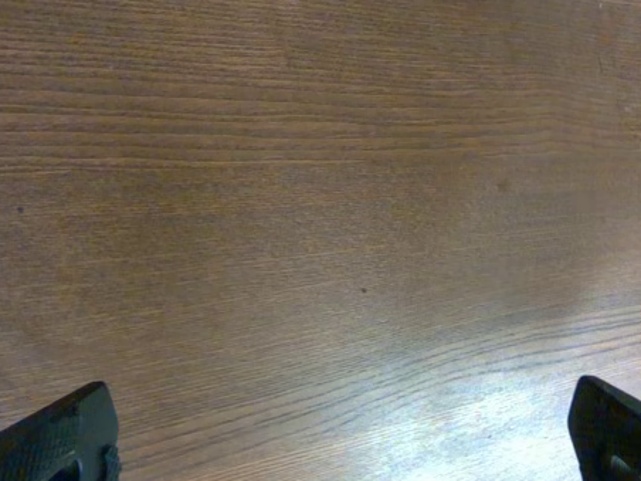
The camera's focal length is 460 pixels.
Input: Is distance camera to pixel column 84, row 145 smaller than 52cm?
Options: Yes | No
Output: Yes
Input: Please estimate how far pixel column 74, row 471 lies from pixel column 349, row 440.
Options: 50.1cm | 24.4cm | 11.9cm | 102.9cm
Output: 24.4cm
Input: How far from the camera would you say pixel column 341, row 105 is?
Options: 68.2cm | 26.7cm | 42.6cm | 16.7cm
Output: 26.7cm
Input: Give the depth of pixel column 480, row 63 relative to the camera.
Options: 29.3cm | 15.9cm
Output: 29.3cm
